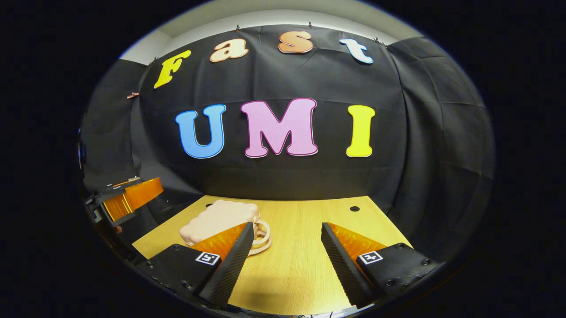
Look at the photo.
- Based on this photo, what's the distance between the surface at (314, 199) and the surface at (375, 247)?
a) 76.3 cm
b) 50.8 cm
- a
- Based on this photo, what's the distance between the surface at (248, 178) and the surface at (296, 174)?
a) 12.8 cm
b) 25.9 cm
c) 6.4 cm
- b
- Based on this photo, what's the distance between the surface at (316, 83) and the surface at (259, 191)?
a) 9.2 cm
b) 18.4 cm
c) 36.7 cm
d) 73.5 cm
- d
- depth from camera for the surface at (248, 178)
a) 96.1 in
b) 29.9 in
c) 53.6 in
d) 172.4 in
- b
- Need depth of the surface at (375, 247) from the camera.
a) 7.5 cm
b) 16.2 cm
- a
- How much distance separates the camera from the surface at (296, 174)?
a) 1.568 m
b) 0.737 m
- b
